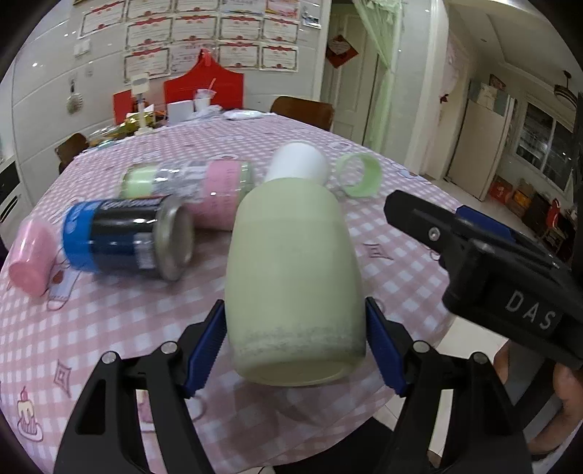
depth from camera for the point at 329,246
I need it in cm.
10.1 cm.
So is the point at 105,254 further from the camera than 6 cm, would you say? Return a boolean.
True
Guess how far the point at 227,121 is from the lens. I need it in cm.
67.6 cm.
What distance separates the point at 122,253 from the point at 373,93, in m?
2.383 m.
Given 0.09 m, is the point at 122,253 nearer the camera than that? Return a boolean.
False
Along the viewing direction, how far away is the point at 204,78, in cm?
80.3 cm.
